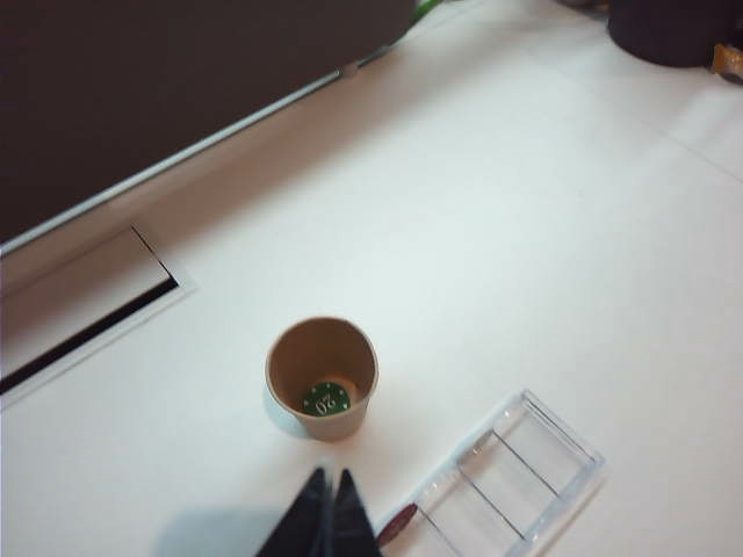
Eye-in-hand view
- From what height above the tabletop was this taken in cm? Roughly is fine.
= 42
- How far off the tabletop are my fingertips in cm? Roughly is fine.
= 32
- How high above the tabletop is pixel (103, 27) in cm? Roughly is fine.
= 17
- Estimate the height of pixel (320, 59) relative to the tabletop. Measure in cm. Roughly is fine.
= 5
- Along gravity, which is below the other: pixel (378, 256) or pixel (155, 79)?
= pixel (378, 256)
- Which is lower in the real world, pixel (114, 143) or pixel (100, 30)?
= pixel (114, 143)
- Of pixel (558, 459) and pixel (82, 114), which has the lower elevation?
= pixel (558, 459)
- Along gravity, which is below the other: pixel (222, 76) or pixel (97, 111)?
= pixel (222, 76)
